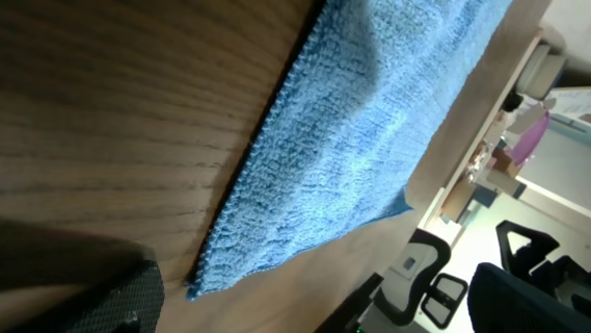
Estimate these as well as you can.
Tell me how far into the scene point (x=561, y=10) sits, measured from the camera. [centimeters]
92.4 cm

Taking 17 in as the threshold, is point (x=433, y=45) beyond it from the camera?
no

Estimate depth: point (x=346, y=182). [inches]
7.6 in

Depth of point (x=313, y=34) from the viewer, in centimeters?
10.0 cm

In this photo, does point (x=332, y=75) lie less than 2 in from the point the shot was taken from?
no

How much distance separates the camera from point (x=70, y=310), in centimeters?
6.8 cm

